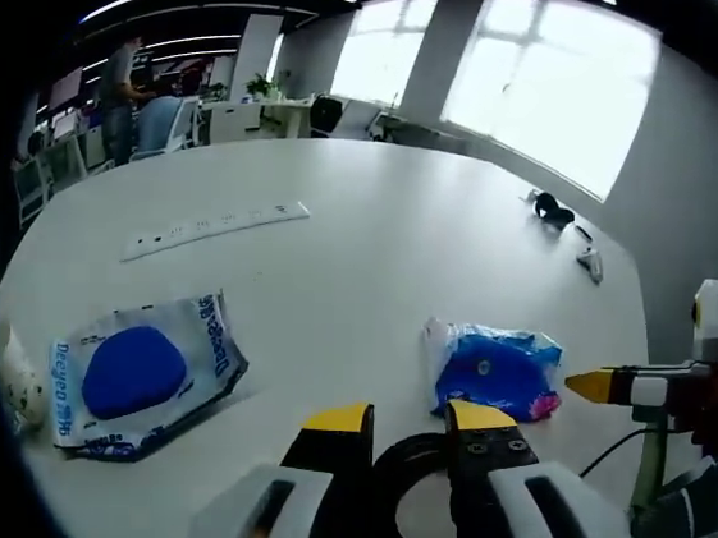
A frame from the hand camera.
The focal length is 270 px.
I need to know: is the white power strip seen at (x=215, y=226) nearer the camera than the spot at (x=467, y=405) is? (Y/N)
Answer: N
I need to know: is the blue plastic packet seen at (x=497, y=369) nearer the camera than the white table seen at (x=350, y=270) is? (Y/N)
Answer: Y
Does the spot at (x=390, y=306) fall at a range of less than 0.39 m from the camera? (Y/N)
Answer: Y
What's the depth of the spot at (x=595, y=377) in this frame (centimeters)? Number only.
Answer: 13.8
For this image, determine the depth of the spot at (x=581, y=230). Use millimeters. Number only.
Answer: 827
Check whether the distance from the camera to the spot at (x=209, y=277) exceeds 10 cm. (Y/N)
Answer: Y
